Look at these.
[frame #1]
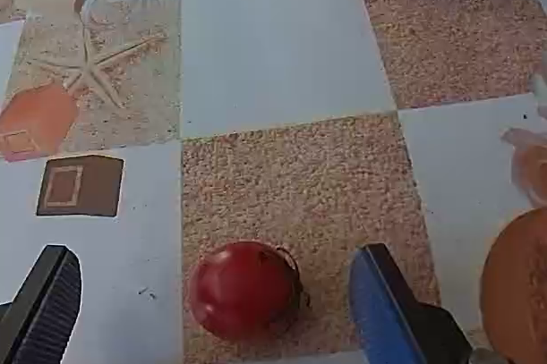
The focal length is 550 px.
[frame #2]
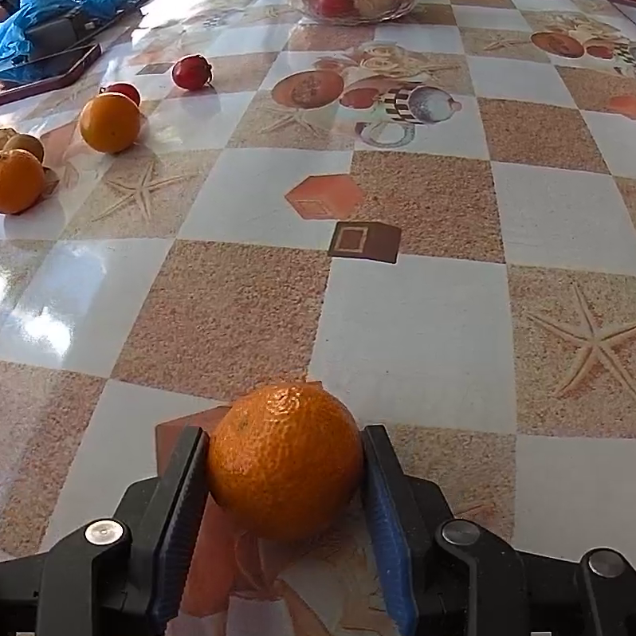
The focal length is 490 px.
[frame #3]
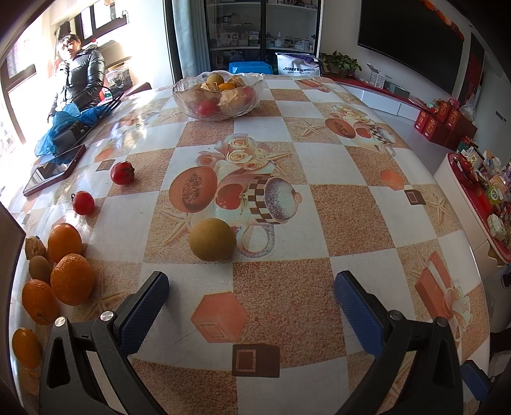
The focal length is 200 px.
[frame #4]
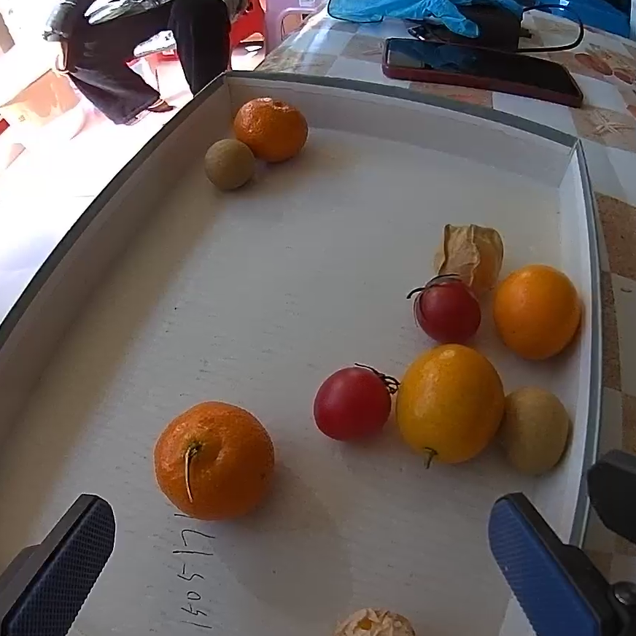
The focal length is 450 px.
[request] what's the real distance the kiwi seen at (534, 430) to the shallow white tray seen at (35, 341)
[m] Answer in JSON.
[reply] {"estimate_m": 0.188}
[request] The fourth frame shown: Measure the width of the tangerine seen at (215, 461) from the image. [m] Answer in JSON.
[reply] {"estimate_m": 0.035}
